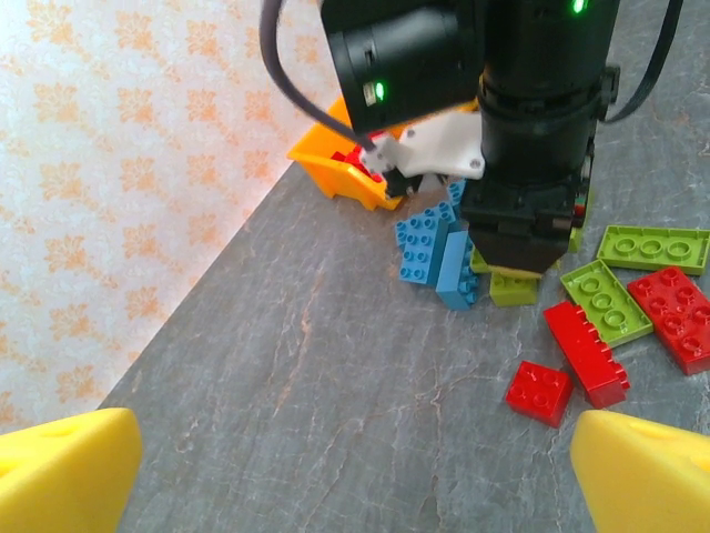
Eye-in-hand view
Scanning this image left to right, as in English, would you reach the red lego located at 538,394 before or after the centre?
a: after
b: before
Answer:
a
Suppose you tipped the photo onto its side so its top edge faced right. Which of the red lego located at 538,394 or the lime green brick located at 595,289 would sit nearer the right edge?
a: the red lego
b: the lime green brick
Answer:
b
